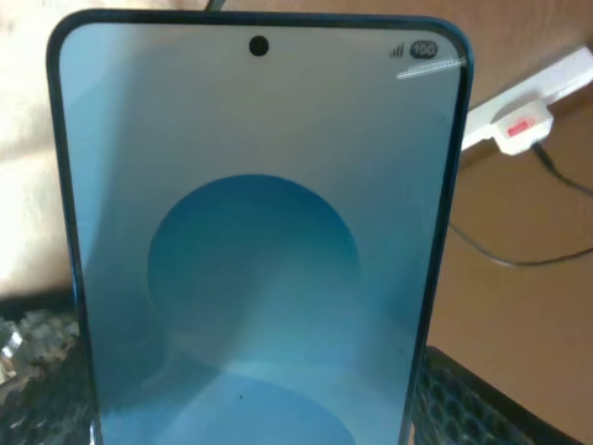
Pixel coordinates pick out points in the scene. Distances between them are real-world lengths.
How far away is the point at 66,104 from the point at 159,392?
63 millimetres

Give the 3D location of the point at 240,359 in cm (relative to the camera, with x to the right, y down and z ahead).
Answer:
(-1.2, 3.0, 8.6)

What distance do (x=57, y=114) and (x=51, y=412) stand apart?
0.181 feet

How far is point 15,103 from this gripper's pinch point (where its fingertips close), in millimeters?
142

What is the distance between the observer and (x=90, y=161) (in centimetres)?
7.2

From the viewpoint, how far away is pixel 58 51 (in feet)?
0.218

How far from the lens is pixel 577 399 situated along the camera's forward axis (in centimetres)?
72.3

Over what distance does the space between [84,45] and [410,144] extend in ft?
0.199

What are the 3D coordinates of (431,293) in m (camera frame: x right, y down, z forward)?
(0.028, 0.015, 0.086)

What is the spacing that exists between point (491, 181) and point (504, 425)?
2.682 feet

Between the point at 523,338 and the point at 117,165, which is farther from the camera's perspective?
the point at 523,338

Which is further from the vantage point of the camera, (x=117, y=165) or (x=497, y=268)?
(x=497, y=268)

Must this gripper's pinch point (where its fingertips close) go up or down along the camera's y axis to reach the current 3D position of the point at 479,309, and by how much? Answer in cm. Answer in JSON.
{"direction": "down", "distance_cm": 13.2}

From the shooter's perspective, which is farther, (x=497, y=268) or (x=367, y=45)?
(x=497, y=268)

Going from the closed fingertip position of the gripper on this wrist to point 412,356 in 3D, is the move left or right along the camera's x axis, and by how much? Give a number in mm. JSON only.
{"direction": "right", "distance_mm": 34}

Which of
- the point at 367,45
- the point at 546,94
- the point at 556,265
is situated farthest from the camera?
the point at 556,265

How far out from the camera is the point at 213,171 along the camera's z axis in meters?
0.074

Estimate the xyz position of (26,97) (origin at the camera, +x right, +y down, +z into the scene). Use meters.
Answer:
(-0.107, -0.050, 0.150)

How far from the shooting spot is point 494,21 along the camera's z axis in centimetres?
27.3

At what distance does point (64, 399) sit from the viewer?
75 millimetres

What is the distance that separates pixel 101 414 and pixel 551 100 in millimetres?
497

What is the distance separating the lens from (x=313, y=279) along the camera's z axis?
0.271 feet

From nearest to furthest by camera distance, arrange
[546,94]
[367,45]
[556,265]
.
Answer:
[367,45]
[546,94]
[556,265]

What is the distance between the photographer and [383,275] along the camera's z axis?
0.083m

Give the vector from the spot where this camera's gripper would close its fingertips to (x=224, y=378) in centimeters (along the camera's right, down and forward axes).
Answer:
(-0.6, 0.0, -0.8)

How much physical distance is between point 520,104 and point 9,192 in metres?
0.450

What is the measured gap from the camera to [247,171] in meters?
0.074
